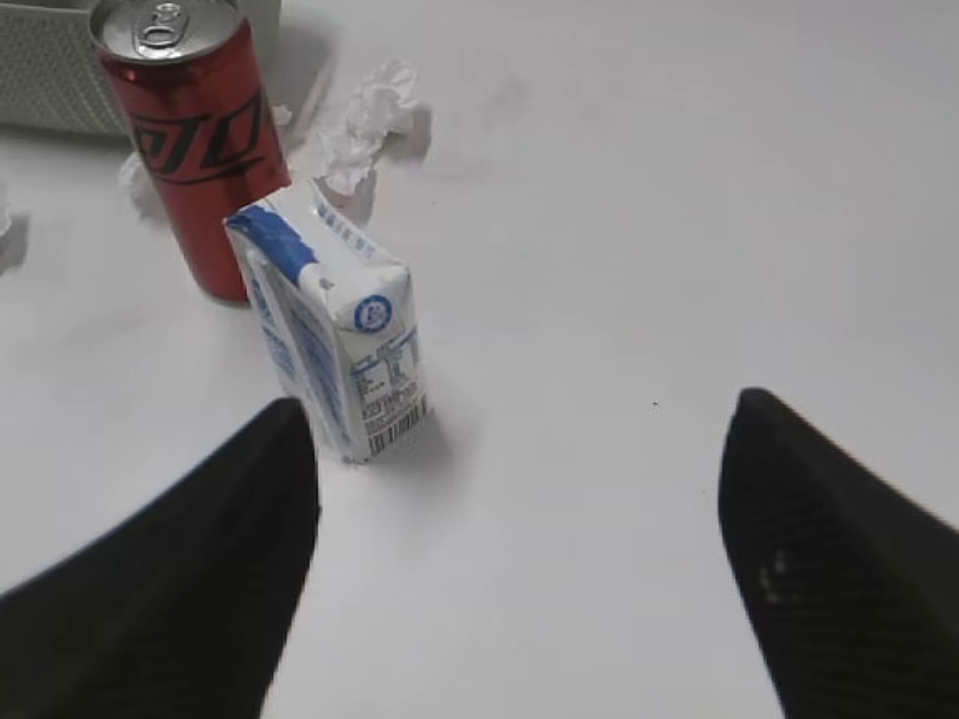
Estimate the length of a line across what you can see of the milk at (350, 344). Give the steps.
Real span ≈ 11.5 cm
Edges: (293, 184), (388, 449)
Apparent span = √((388 − 293)² + (449 − 184)²) = 282 px
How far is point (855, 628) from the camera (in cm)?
8.1
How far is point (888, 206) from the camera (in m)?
0.45
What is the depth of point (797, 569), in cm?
9.6
